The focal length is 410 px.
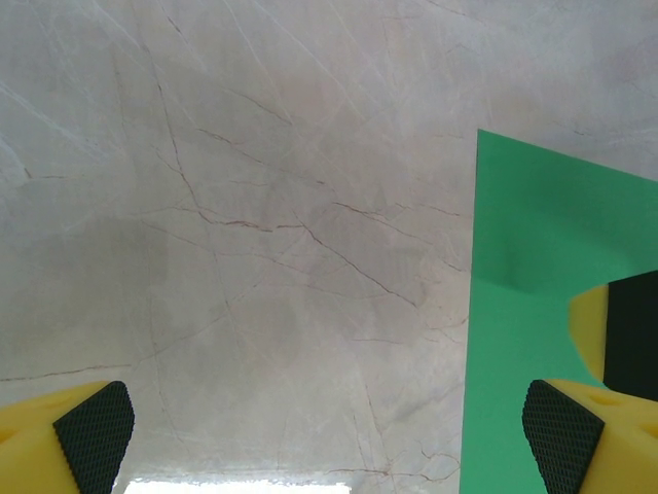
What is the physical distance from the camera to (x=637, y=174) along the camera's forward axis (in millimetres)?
245

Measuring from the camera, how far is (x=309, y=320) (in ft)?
0.478

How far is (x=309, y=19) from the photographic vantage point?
0.147m

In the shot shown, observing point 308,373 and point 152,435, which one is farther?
point 308,373

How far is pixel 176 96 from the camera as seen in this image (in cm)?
12.6

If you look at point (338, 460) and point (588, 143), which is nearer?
point (338, 460)

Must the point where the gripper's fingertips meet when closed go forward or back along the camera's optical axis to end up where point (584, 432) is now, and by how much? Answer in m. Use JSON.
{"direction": "back", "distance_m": 0.020}

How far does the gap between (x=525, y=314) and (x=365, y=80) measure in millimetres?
135

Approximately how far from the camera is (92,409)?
7.9 cm

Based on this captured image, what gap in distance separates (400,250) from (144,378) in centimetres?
10.3

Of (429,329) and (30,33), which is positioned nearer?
(30,33)

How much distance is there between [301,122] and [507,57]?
0.118 meters

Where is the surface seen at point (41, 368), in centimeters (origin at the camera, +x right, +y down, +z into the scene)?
(-7.7, 3.3, 10.9)

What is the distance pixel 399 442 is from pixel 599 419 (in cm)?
10.7

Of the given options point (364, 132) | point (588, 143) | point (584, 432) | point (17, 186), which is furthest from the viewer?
point (588, 143)

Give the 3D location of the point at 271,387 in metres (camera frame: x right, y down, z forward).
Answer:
(-0.018, 0.048, 0.139)

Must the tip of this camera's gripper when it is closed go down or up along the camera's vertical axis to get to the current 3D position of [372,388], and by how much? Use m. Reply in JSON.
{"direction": "down", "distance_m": 0.019}

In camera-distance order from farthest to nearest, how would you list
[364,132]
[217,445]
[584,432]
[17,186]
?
[364,132] > [217,445] > [17,186] > [584,432]

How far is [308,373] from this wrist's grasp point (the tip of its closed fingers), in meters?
0.054

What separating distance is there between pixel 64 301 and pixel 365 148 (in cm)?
11.3

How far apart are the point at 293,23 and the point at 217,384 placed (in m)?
0.128

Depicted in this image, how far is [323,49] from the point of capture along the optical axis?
5.87 inches

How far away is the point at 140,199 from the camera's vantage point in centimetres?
12.1

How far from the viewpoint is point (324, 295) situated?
0.486 feet

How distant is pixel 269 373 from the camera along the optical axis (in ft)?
0.454

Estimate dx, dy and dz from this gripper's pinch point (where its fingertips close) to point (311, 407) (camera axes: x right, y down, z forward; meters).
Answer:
(-0.005, 0.022, 0.052)

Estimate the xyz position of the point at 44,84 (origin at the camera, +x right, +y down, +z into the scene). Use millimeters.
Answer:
(-77, -45, 110)
